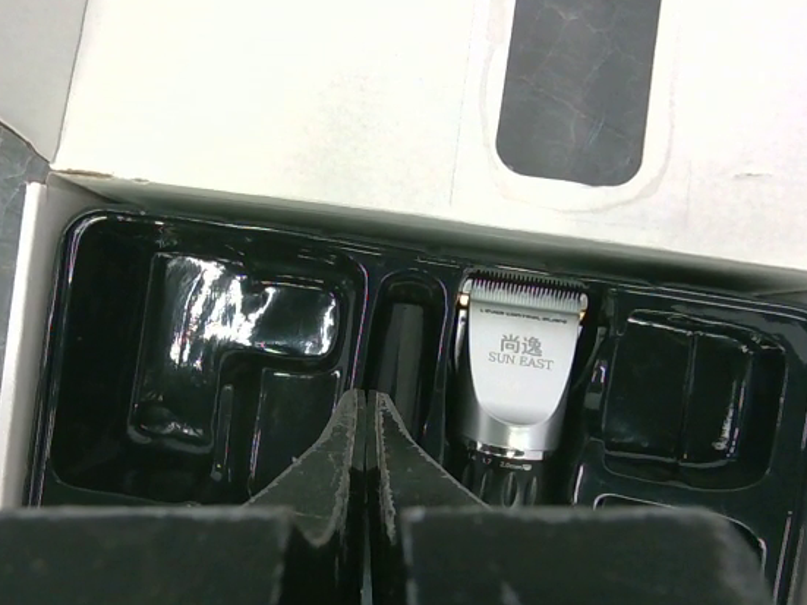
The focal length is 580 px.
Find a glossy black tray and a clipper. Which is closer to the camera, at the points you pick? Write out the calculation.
Glossy black tray: pixel (207, 346), depth ≈ 23.7 cm
Clipper: pixel (519, 323), depth ≈ 19.8 cm
Comparison: 19.8 < 23.7
Answer: clipper
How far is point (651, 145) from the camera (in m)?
0.175
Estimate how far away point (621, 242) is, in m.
0.176
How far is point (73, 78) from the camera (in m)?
0.185
